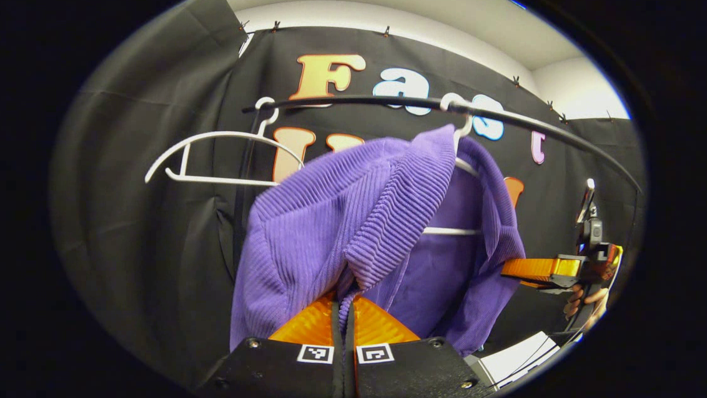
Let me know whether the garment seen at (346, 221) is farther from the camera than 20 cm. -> nope
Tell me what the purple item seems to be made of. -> It seems to be made of ribbed corduroy fabric.
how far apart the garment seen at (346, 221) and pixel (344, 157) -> 6.2 cm
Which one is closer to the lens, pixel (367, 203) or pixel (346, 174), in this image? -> pixel (367, 203)
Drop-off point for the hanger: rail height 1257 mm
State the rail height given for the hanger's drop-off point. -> The rail height given is 1257 mm.
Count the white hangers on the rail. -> There are two white hangers on the rail.
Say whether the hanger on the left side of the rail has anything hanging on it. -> No, the hanger on the left is empty.
